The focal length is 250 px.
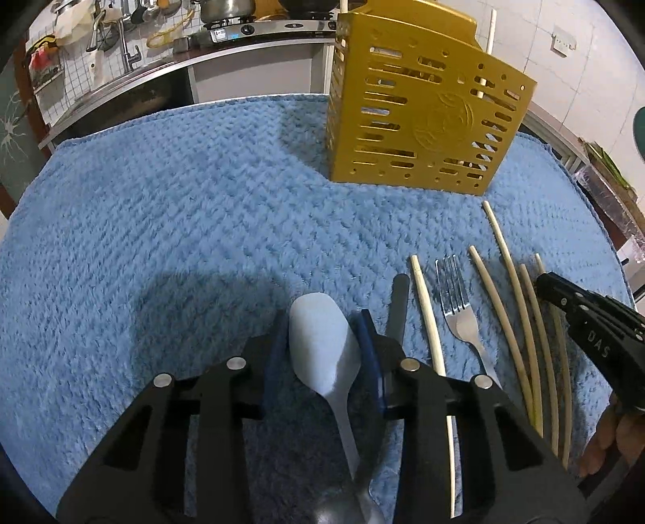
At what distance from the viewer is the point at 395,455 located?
0.089 meters

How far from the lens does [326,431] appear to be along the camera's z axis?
0.097m

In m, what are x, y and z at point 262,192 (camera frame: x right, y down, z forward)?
(-0.045, -0.048, 0.178)

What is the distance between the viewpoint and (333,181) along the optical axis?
0.624ft

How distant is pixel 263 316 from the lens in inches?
5.01

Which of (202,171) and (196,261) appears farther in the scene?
(202,171)

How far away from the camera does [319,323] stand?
0.117m

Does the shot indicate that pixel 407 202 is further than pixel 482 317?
Yes

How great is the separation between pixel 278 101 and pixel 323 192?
0.614 ft

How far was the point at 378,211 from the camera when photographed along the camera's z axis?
0.176m

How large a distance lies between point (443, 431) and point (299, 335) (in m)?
0.080

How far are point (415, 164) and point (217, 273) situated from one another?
0.533ft

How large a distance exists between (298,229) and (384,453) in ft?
0.460

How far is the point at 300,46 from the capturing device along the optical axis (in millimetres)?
793

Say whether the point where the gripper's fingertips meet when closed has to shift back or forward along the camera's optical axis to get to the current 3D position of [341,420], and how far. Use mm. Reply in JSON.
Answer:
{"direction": "back", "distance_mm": 35}

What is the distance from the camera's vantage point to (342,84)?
129 millimetres

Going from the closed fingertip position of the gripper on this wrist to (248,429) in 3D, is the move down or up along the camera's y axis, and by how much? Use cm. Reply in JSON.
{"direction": "down", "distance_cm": 4.7}

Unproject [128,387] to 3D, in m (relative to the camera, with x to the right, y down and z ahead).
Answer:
(-0.109, 0.074, 0.093)

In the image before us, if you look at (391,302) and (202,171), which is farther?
(202,171)

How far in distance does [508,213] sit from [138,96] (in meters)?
1.080

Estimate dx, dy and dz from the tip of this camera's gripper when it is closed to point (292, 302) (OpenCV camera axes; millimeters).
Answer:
(-16, -10, 2)

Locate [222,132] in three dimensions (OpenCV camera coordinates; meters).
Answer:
(-0.108, -0.135, 0.229)

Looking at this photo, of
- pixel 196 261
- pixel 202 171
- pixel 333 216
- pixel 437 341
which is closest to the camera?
pixel 437 341

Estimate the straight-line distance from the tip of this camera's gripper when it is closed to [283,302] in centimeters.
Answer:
2.3

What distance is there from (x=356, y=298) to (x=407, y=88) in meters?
0.135

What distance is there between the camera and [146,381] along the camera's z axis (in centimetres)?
9.8

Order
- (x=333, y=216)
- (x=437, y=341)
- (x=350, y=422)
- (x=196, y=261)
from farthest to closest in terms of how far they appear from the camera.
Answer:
(x=333, y=216), (x=196, y=261), (x=437, y=341), (x=350, y=422)
